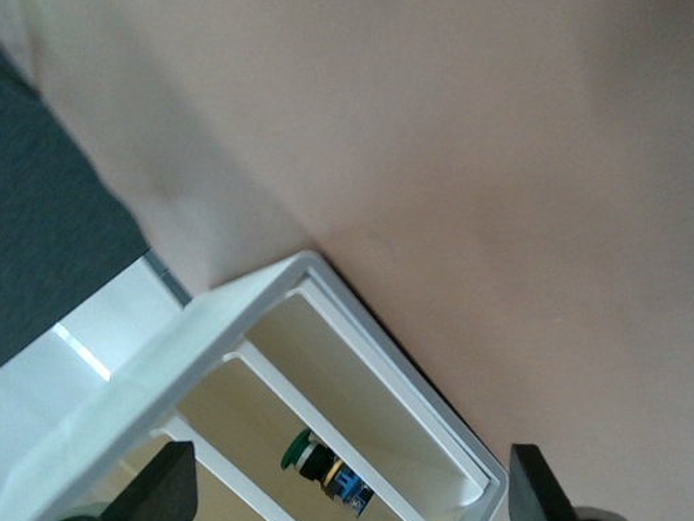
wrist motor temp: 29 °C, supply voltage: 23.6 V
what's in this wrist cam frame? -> A tilted view of a white shelf-like unit against a plain pinkish-beige wall, with a small multicoloured object inside it and dark gripper fingers at the bottom edge.
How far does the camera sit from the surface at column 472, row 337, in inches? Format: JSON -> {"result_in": 13.7}
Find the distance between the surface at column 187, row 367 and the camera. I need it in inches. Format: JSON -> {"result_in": 13.9}
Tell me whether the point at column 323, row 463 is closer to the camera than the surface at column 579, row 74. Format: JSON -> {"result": false}
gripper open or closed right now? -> The gripper is open, with its fingers well apart.
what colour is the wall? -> Pinkish beige
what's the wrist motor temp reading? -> The wrist motor temp is 29 °C.
